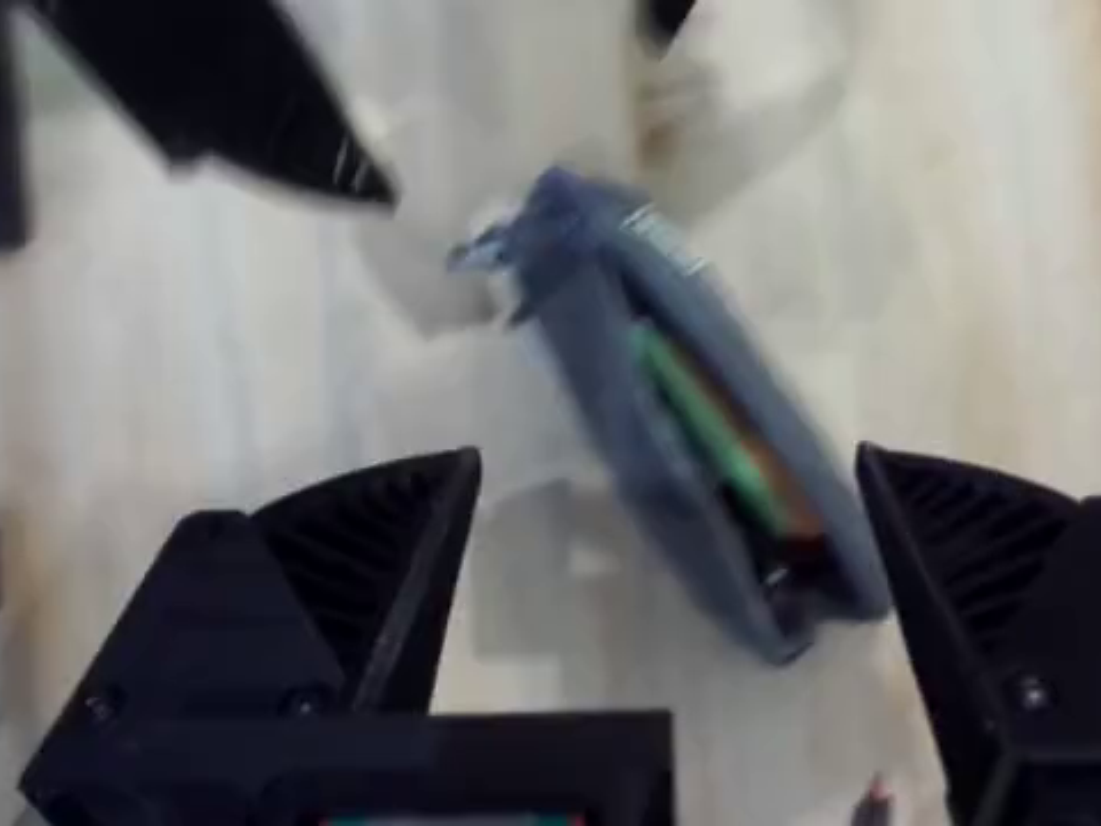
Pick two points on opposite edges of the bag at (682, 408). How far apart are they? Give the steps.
Actual span ≈ 22.3 cm
Edge pixels: (529, 196), (834, 618)
Span in the image = √((834 − 529)² + (618 − 196)²) = 521 px
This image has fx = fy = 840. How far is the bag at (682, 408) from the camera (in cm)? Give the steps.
Depth = focal length × actual span / span in the image = 840 × 22.3 / 521 = 36.0 cm
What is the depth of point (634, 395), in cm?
33.2
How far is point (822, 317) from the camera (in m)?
0.41
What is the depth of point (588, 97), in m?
0.41
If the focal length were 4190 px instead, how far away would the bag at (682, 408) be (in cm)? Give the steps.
Depth = focal length × actual span / span in the image = 4190 × 22.3 / 521 = 179.3 cm
